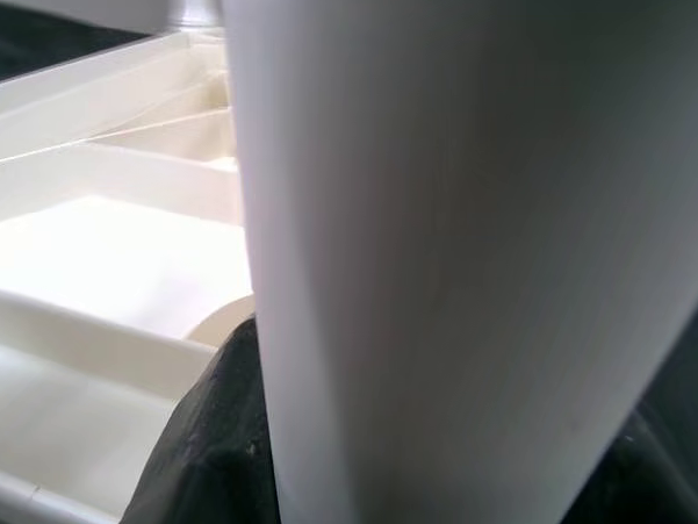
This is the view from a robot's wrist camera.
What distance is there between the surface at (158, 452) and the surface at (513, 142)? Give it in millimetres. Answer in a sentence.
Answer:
A straight line from the surface at (158, 452) to the surface at (513, 142) would be 58 millimetres long.
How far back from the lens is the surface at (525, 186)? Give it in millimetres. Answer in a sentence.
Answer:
Measured from the camera, the surface at (525, 186) is 49 millimetres away.
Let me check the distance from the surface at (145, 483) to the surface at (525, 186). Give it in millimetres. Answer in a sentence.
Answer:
The distance from the surface at (145, 483) to the surface at (525, 186) is 58 millimetres.
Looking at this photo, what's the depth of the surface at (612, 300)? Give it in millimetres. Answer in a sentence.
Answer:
Seen from the camera, the surface at (612, 300) lies at a depth of 57 millimetres.
